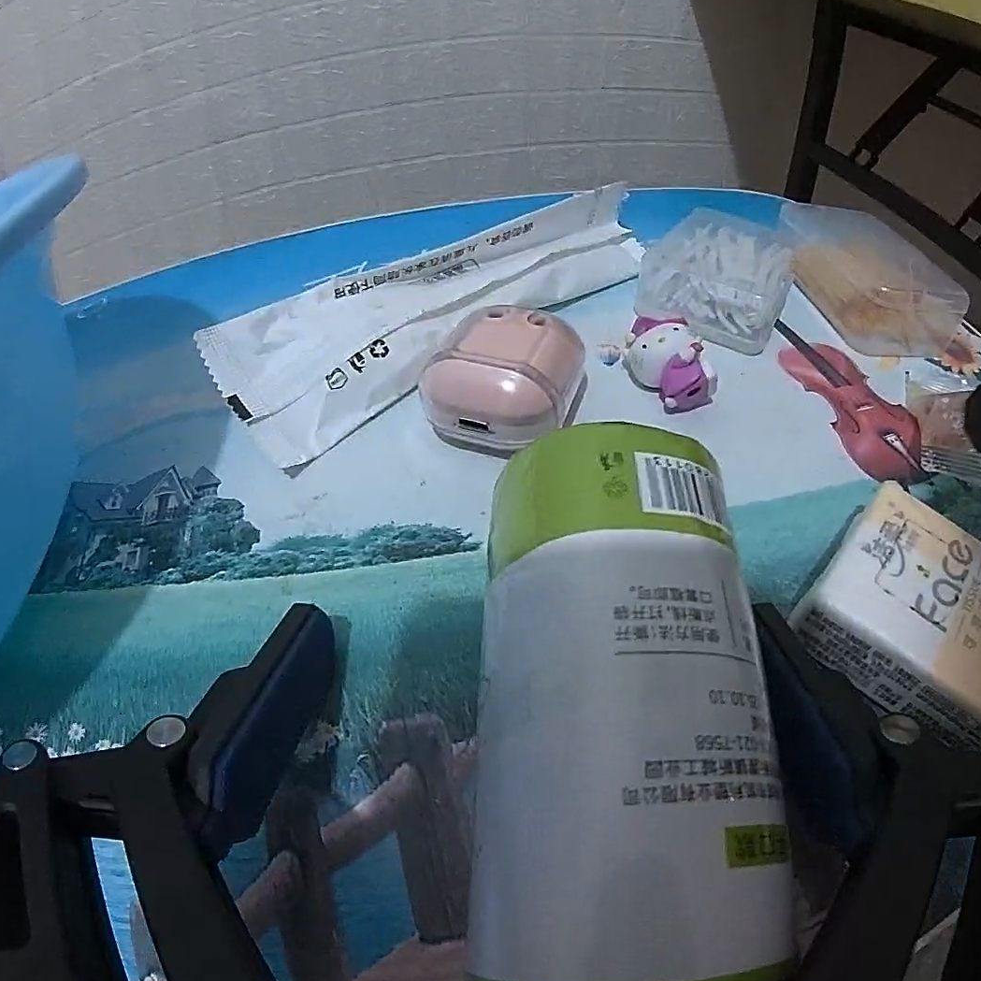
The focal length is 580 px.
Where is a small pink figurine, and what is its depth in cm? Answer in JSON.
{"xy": [661, 356], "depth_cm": 17.2}
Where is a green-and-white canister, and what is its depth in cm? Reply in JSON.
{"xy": [629, 854], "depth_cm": 5.3}
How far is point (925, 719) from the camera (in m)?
0.093
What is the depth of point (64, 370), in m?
0.141
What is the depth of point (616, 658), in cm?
7.1
